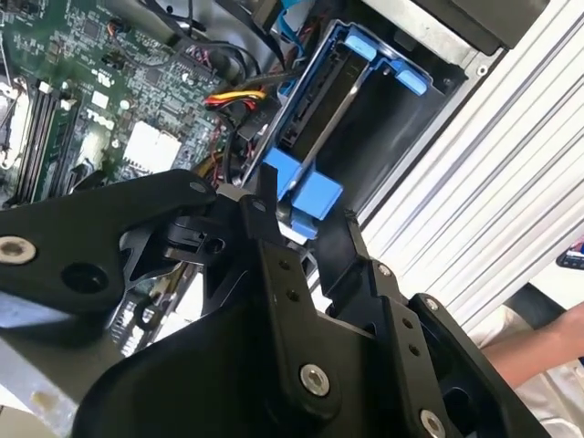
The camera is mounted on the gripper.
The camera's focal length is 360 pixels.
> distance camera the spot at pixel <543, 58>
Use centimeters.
31.2 cm
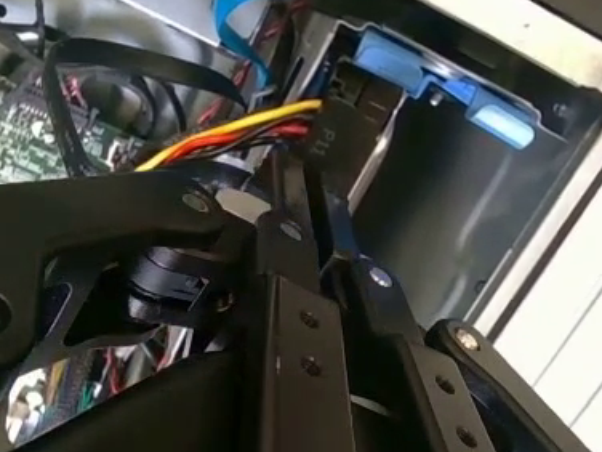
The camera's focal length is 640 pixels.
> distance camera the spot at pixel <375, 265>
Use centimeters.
12.8 cm
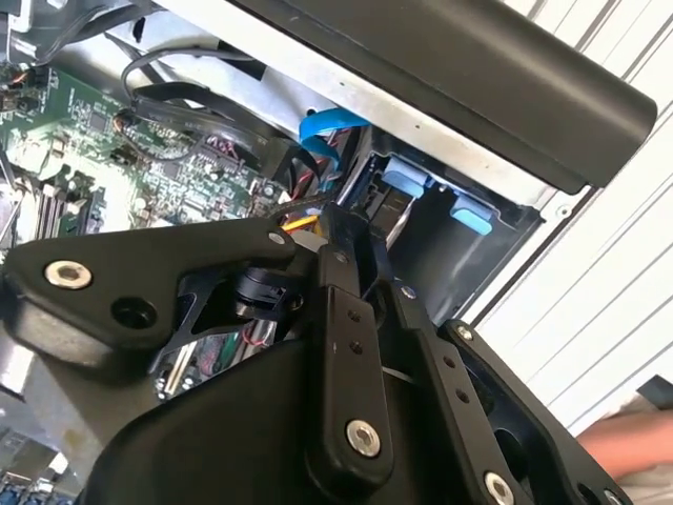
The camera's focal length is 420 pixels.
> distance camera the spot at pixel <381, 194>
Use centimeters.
16.8 cm
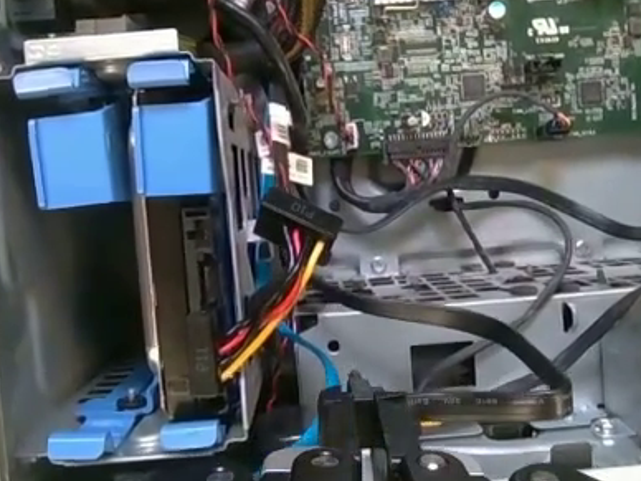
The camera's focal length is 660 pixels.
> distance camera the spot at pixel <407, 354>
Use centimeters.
24.9 cm
